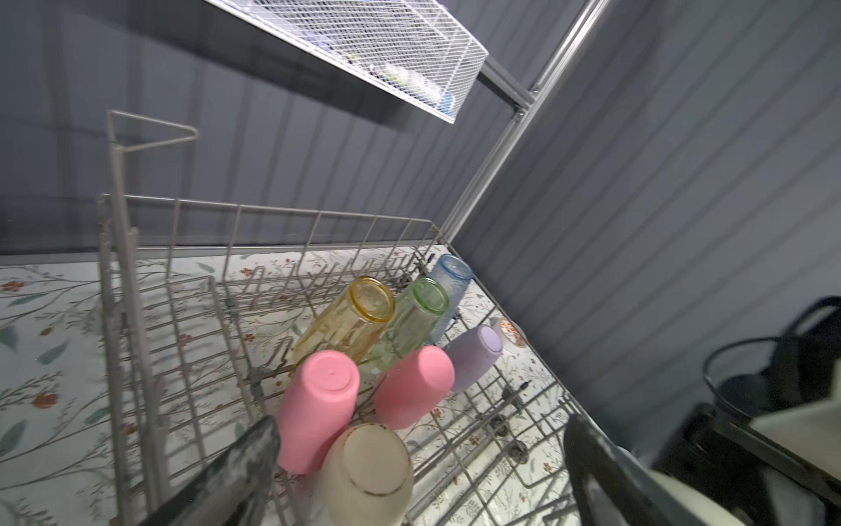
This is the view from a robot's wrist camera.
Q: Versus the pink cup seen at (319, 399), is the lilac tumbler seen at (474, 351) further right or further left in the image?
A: Right.
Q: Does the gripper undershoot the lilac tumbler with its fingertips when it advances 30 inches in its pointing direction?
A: Nope.
